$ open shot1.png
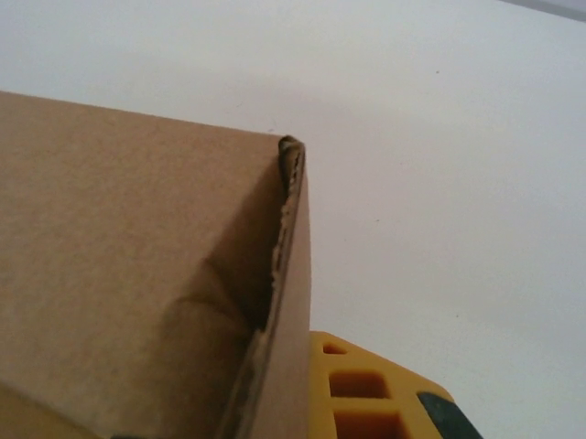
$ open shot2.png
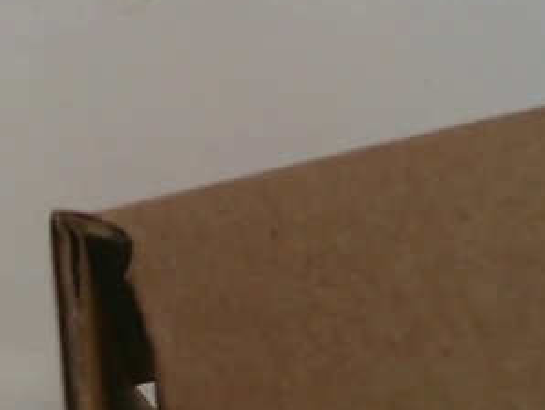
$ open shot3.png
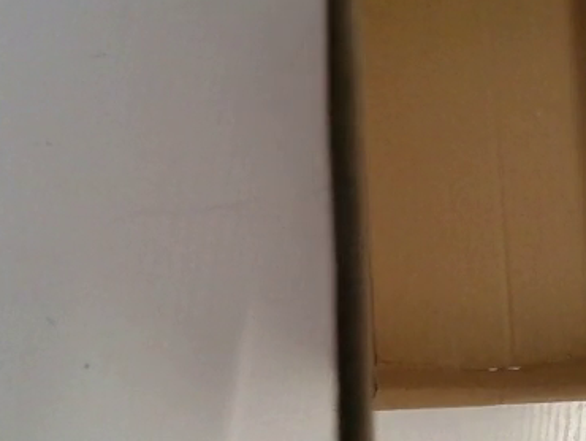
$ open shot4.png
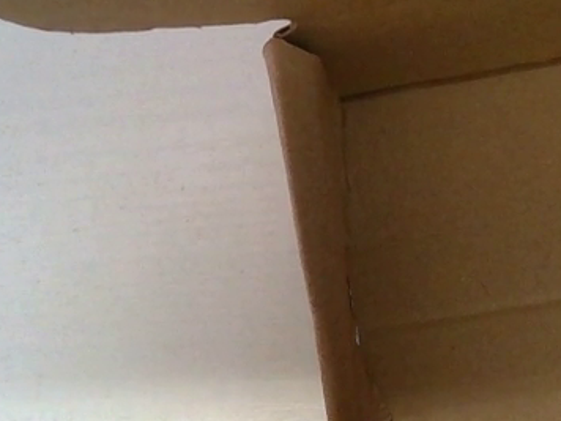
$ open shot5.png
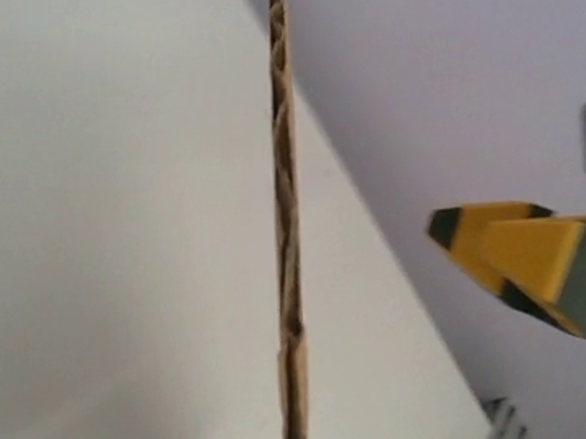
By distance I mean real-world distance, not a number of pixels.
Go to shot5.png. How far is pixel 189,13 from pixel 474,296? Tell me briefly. Estimated: 451 millimetres.
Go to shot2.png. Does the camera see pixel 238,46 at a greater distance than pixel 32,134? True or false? true
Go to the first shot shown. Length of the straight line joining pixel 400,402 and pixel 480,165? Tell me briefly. Looks like 296 millimetres.
